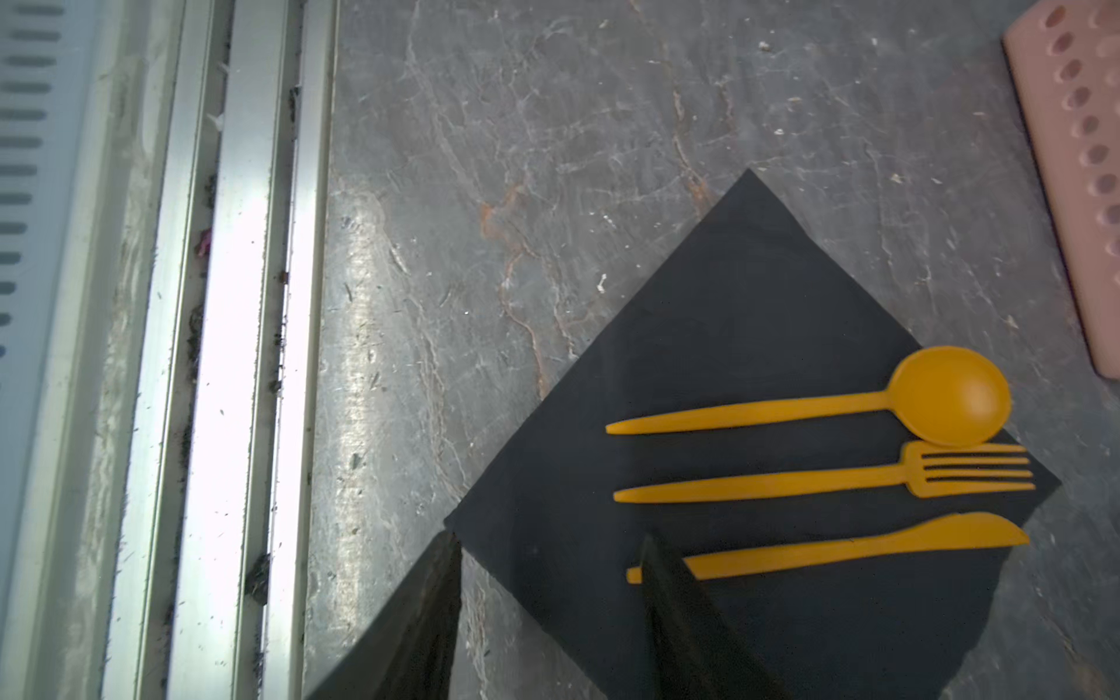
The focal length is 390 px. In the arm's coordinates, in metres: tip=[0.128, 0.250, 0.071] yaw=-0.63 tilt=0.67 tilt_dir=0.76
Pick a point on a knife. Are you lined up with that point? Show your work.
Knife: at (879, 545)
Where the gripper would land if lowered vertically: (523, 504)
Offset right in the image ≈ 0.154 m
Offset up in the image ≈ -0.019 m
Image right, in the arm's axes = (cos(yaw), sin(yaw)) = (cos(-0.63), sin(-0.63)) = (0.808, -0.589)
Image up, in the arm's axes = (-sin(yaw), cos(yaw)) = (0.589, 0.808)
Move = offset right × image right + offset up × image up = 0.154 × (0.808, -0.589) + (-0.019) × (0.589, 0.808) = (0.113, -0.106) m
Goal = tip + move = (0.128, 0.250) + (0.113, -0.106) = (0.241, 0.144) m
Length of the move = √(0.113² + (-0.106)²) = 0.155 m
Lined up (within 0.02 m)? 0.155 ≥ 0.02, so no
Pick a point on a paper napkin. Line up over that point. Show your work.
Paper napkin: at (756, 315)
Where the gripper would land if lowered vertically: (523, 504)
Offset right in the image ≈ 0.106 m
Offset up in the image ≈ 0.075 m
Image right, in the arm's axes = (cos(yaw), sin(yaw)) = (cos(-0.63), sin(-0.63)) = (0.808, -0.589)
Image up, in the arm's axes = (-sin(yaw), cos(yaw)) = (0.589, 0.808)
Move = offset right × image right + offset up × image up = 0.106 × (0.808, -0.589) + 0.075 × (0.589, 0.808) = (0.130, -0.002) m
Goal = tip + move = (0.128, 0.250) + (0.130, -0.002) = (0.258, 0.248) m
Length of the move = √(0.130² + (-0.002)²) = 0.130 m
Lined up before the move (within 0.02 m)? 0.130 ≥ 0.02, so no
